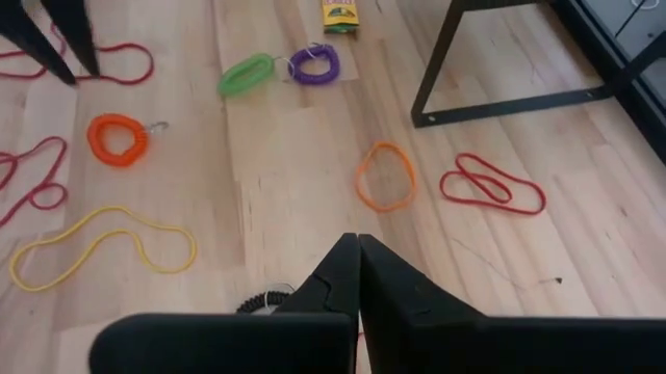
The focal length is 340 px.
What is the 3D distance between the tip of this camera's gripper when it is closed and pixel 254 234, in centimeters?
17.7

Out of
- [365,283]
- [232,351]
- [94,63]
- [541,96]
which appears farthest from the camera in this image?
[541,96]

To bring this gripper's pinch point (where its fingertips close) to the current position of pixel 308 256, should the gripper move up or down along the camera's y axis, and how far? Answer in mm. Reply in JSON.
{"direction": "down", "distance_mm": 34}

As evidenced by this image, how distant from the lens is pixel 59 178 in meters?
0.285

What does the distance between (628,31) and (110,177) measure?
526mm

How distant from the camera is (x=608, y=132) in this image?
322mm

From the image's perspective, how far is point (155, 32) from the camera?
358 mm

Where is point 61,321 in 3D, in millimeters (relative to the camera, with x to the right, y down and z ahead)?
(-192, 95, 238)

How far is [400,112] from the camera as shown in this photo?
0.324m

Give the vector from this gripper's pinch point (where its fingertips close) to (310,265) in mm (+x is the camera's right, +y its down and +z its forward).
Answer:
(-26, 41, 152)

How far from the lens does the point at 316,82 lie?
0.332 metres

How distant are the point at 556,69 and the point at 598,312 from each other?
0.246 meters

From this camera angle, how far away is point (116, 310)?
9.56 inches

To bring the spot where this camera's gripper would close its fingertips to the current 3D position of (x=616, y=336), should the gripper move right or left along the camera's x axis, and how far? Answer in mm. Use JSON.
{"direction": "right", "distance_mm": 18}

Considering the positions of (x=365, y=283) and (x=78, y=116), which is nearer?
(x=365, y=283)

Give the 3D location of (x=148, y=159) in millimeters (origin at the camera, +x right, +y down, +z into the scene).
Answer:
(-160, -26, 295)

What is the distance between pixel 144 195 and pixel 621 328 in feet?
1.014

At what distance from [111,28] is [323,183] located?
29.3 cm

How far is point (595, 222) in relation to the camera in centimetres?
28.3

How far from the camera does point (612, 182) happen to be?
299 mm

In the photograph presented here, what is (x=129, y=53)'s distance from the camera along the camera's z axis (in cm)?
34.5

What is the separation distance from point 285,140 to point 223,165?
5.9cm

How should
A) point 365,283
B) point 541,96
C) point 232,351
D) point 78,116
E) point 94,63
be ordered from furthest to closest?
point 541,96 > point 78,116 > point 94,63 > point 365,283 > point 232,351

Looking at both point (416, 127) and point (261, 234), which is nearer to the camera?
point (261, 234)

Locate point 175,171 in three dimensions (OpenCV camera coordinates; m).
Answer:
(-0.134, -0.015, 0.291)

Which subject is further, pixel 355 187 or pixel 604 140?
pixel 604 140

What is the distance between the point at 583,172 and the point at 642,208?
0.054 meters
